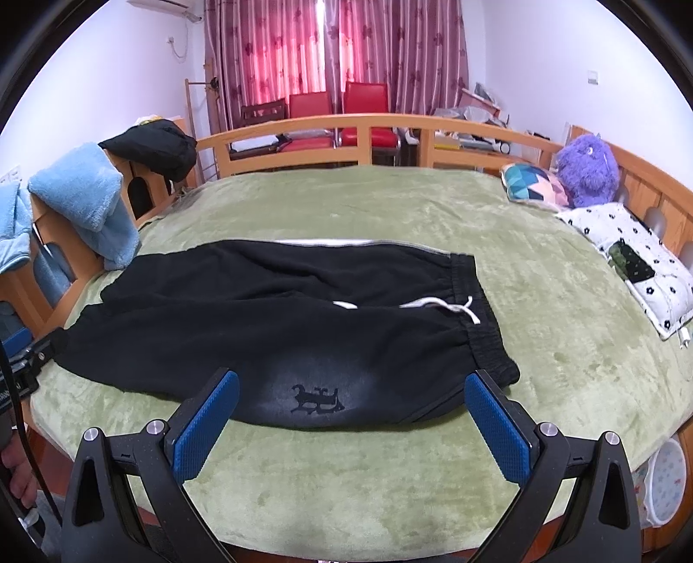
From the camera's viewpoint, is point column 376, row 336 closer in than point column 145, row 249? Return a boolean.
True

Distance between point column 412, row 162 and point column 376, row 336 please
Around 1807 mm.

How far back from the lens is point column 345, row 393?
Around 337 mm.

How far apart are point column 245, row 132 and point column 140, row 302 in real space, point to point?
Around 883 mm.

